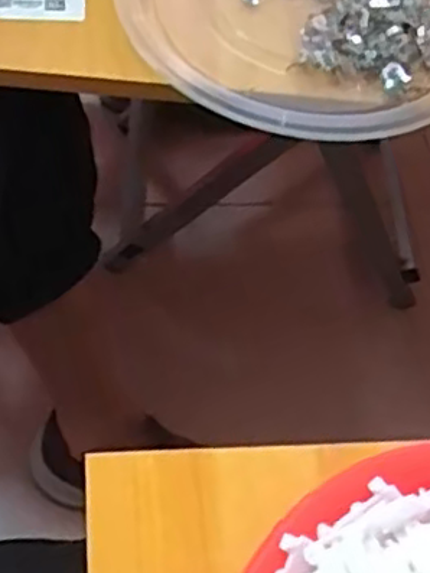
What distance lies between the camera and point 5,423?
1194 millimetres

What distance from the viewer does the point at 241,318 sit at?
1.100 meters

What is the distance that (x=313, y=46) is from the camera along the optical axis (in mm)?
488

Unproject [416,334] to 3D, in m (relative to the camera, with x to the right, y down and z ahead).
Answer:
(0.256, 0.057, 1.085)

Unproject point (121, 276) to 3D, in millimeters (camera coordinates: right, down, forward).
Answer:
(-124, -15, 1089)

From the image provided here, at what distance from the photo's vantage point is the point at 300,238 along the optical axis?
108.8 cm

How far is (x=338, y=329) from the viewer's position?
109.4 centimetres

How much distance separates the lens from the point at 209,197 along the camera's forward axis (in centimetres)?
85.2

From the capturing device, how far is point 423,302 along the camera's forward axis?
3.553ft

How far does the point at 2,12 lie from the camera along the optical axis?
0.482 metres

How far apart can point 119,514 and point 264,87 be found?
0.258 m

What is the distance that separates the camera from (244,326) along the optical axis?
3.615 feet

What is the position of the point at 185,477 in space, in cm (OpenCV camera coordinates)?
(-1.3, 7.7, 35.0)

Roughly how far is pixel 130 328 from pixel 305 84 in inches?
26.79
